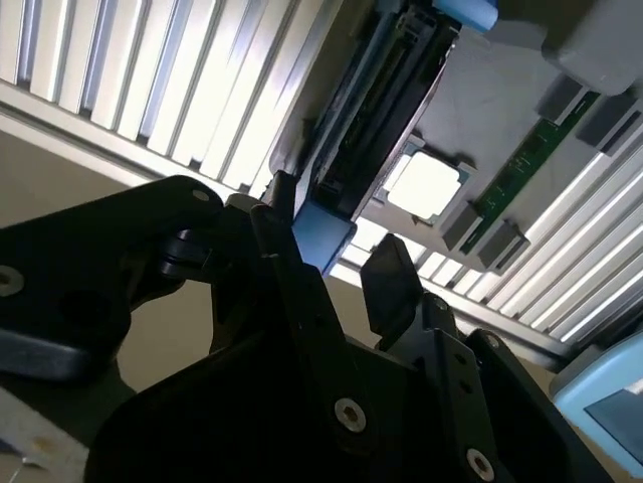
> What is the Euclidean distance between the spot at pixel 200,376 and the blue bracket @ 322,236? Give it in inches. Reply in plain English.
A string stretched from the spot at pixel 200,376 to the blue bracket @ 322,236 would measure 3.1 inches.
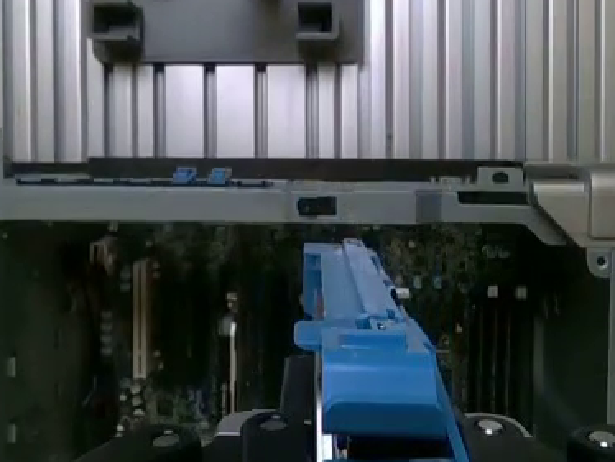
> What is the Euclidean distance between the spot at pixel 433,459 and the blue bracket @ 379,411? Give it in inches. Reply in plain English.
A string stretched from the spot at pixel 433,459 to the blue bracket @ 379,411 would measure 0.5 inches.
